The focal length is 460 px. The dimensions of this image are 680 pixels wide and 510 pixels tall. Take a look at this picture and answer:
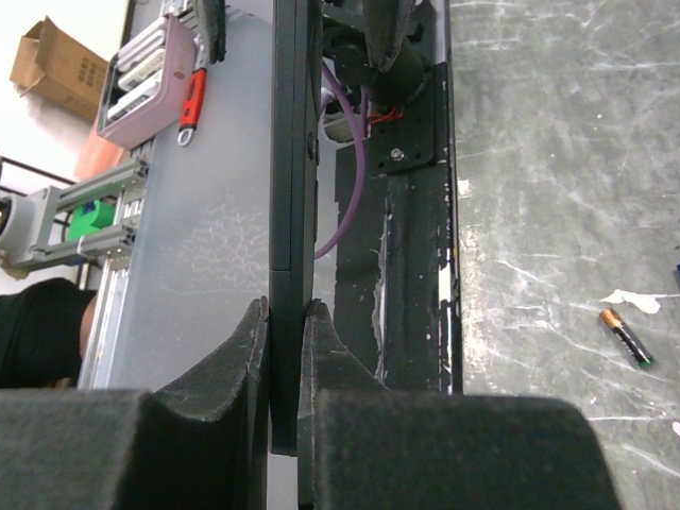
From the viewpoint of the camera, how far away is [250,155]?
1.988 ft

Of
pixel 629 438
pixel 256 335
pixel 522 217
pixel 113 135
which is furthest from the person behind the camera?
pixel 113 135

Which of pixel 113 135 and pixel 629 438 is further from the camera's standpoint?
pixel 113 135

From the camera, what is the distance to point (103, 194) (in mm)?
801

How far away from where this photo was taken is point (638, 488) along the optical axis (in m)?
0.300

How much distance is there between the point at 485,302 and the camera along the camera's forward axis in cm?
38.6

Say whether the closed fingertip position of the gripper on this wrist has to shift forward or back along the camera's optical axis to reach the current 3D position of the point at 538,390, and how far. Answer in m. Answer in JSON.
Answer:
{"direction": "forward", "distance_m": 0.198}

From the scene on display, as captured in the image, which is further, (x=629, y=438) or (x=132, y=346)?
(x=132, y=346)

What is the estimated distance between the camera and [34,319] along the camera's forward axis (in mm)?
942

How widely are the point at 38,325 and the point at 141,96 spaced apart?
56.4cm

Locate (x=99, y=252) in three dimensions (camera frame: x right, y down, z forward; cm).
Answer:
(-39.5, -0.4, 73.0)

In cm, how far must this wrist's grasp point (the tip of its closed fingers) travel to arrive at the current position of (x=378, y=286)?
29.4

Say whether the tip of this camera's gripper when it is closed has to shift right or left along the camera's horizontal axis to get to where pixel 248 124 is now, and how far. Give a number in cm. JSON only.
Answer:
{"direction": "left", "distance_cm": 11.2}

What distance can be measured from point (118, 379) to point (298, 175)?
61.5 centimetres

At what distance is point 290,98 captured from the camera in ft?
0.402

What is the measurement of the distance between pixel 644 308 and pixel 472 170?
176 millimetres

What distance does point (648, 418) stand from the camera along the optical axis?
307 millimetres

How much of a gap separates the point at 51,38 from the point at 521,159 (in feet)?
9.043

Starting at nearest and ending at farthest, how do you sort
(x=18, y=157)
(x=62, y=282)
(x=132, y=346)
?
(x=132, y=346) < (x=62, y=282) < (x=18, y=157)

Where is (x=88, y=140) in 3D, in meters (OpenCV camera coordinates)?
(-1.347, -0.612, 2.371)

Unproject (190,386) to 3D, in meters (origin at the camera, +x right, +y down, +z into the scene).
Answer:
(-0.026, 0.023, 0.079)

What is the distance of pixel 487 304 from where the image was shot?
15.14 inches

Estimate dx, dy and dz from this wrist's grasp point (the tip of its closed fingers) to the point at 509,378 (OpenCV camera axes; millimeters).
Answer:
(144, 76, 210)

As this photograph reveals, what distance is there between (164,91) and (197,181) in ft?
0.552

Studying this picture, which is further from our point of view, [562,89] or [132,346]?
[132,346]

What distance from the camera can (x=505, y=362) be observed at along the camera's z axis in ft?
1.194

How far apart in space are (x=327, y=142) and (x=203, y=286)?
0.238 metres
